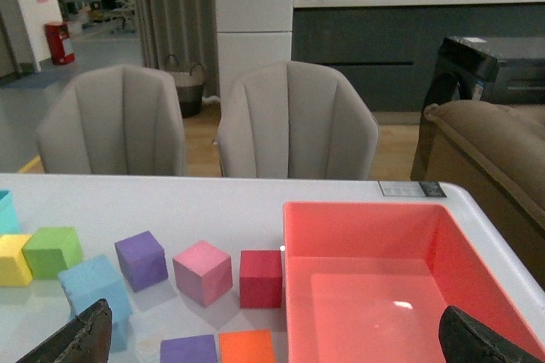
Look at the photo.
Q1. Is the gripper to the left of the blue block at (90, 282) in the image? Reply YES or NO.
A1. NO

Q2. camera to the blue block at (90, 282) distance pls
Answer in centimetres.
A2. about 48.6 cm

